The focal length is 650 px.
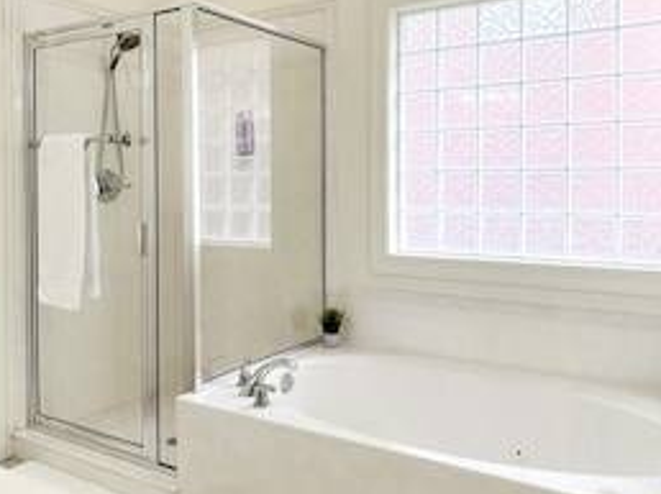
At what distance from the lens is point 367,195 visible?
9.80 ft

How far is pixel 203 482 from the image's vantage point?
2377mm

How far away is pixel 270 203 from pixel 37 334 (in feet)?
3.89

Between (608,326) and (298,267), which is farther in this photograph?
(298,267)

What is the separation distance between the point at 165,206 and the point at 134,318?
50cm

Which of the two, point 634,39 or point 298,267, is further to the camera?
point 298,267

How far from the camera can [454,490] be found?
190 cm

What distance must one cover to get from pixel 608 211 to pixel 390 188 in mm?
891

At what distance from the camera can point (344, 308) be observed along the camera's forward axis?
3.10m

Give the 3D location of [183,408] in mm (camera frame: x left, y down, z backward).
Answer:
(543, 573, -2407)

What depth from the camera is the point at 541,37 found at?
105 inches

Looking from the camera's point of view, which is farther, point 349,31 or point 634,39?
point 349,31

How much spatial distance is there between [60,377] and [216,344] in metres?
0.79

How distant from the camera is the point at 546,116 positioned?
2.69 m

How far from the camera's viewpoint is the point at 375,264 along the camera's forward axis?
3.00m

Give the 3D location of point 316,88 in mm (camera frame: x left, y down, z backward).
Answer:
(74, -766, -3032)

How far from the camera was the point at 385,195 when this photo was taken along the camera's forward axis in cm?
295

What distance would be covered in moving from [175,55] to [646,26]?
5.89 feet

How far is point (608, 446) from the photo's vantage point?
2.38m

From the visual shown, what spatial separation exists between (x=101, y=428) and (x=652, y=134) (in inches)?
98.0

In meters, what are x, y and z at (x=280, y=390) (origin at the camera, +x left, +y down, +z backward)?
(0.20, 0.54, -2.59)
